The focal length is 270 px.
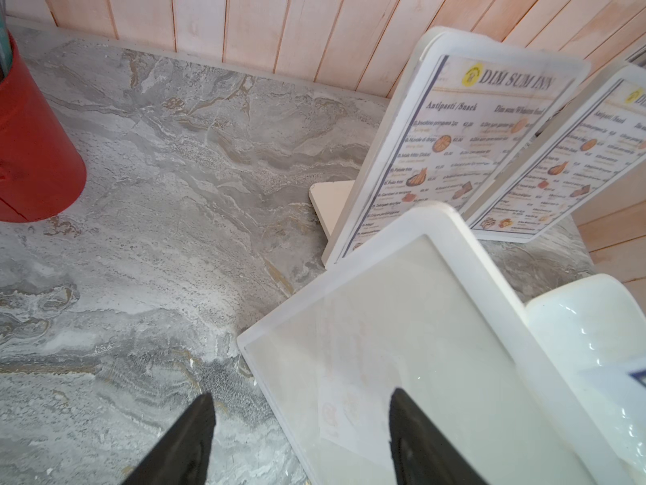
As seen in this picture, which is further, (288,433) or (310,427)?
(288,433)

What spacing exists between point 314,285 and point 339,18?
37.7 cm

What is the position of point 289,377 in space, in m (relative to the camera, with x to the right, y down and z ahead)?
(-0.026, 0.094, 0.199)

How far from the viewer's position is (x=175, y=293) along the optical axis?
9.73 inches

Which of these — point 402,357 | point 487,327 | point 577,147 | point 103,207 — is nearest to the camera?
point 487,327

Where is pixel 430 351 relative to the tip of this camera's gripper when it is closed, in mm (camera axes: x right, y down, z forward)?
(52, -9, 23)

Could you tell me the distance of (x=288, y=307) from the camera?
0.176 meters

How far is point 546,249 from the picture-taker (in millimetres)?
487

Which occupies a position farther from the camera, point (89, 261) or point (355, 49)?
point (355, 49)

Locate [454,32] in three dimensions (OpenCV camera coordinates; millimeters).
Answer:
(72, -109, 161)

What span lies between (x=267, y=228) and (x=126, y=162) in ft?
0.526

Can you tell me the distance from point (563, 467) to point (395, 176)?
183 millimetres

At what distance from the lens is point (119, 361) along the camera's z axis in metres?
0.213

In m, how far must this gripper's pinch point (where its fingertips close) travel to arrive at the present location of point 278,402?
0.156

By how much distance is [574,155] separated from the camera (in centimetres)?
32.8

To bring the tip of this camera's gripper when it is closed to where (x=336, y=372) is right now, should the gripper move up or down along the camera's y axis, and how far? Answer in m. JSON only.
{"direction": "down", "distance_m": 0.020}

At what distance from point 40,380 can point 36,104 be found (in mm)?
193

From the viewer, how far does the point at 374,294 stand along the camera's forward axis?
0.129 metres

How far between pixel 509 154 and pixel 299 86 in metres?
0.283

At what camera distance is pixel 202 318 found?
24.9 centimetres

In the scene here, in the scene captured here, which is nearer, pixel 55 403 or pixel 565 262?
pixel 55 403

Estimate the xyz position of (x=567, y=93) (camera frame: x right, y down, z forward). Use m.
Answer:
(0.192, -0.109, 0.233)

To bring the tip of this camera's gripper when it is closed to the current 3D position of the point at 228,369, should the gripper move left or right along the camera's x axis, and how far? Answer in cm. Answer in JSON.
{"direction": "left", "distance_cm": 8.0}

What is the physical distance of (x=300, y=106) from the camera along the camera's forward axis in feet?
1.283

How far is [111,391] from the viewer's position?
0.671ft

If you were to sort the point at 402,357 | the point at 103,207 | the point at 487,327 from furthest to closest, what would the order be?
the point at 103,207 → the point at 402,357 → the point at 487,327

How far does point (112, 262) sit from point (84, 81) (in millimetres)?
206
